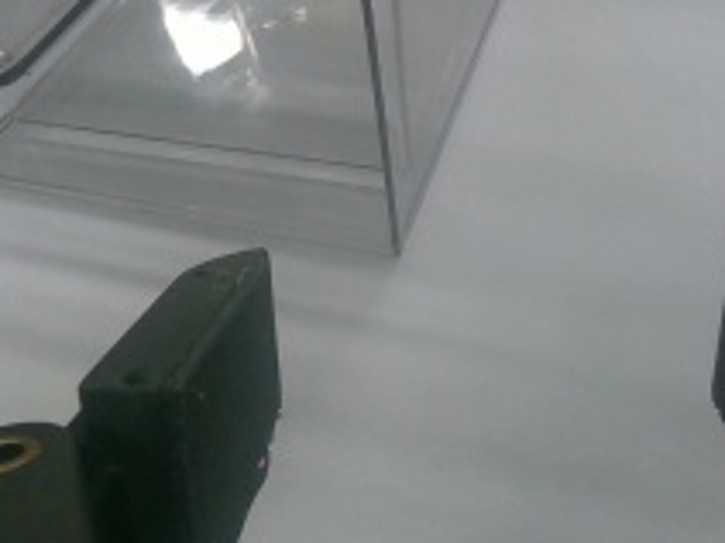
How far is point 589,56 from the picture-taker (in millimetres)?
270

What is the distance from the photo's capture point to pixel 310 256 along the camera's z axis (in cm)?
22.4

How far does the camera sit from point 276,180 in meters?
0.247

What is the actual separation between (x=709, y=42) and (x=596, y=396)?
160 mm

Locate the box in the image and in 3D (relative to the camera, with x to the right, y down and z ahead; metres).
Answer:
(383, 84), at (0.005, -0.043, 0.176)

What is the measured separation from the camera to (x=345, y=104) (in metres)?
0.267

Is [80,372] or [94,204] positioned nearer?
[80,372]

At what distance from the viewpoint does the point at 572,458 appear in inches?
6.84

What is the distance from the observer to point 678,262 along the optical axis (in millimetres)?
206

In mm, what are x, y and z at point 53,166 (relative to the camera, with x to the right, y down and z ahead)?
(-103, -35, 265)

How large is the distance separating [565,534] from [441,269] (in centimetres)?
8.3

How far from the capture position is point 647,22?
279 mm

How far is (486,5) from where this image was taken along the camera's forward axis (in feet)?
0.893

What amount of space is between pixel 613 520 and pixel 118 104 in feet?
0.721

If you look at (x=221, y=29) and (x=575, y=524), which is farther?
(x=221, y=29)

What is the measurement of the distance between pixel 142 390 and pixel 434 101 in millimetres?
170

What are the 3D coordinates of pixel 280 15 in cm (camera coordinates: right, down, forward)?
(-3.2, -10.2, 30.8)

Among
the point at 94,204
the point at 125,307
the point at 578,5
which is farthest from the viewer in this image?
the point at 578,5
